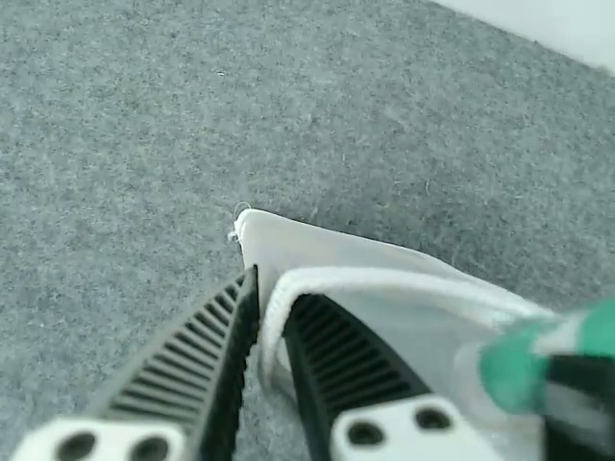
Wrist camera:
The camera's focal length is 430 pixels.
Going by depth from the camera, is the spot at (85,430) the nearer one relative to the table at pixel (145,115)?
a: Yes
b: No
a: Yes
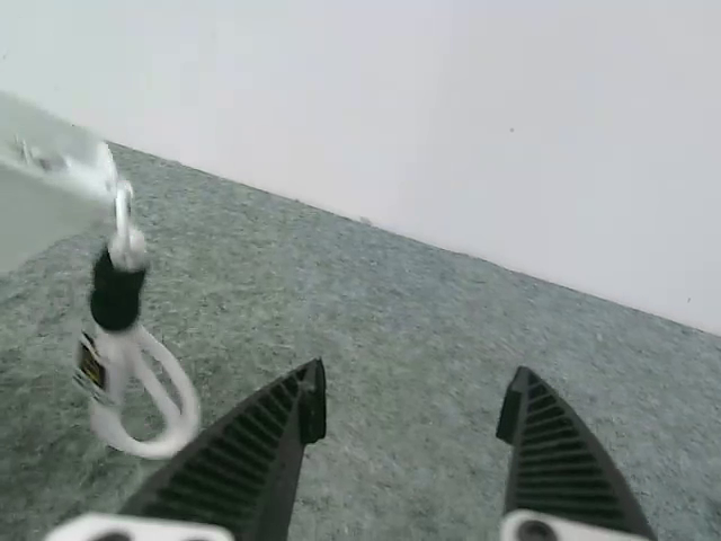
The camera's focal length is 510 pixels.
Going by depth from the camera, is the spot at (429,357) the nearer one relative to the spot at (364,112)?
a: No
b: Yes
b: Yes
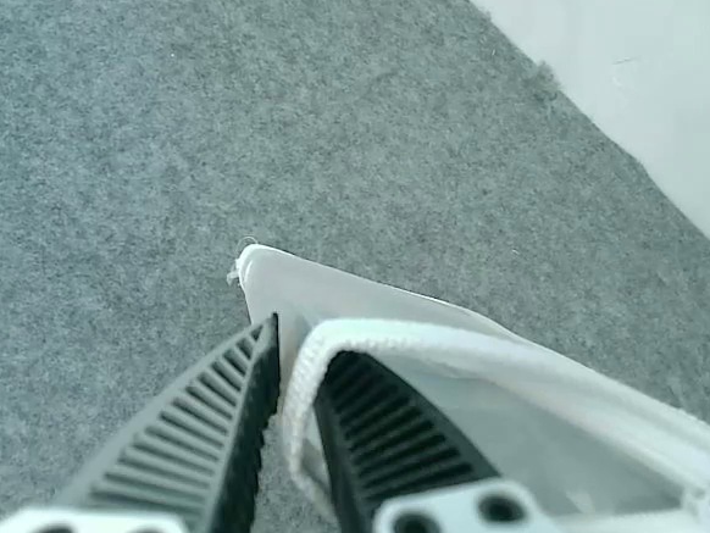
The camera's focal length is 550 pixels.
Going by depth from the camera, is the spot at (45,367) the nearer one relative to the spot at (181,511)?
a: Yes
b: No
b: No
